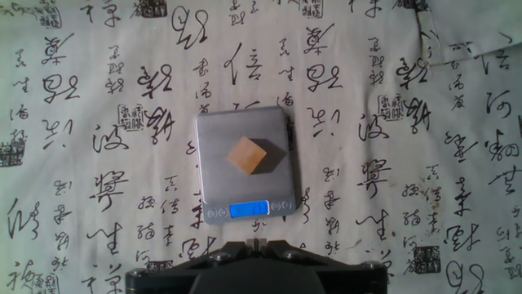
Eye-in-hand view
Is the cube at column 248, row 155 small enough across to fit a 1 cm opening? (Y/N)

N.

Quick check: width of the scale at column 214, row 143? Use cm. Digits only.

10.6

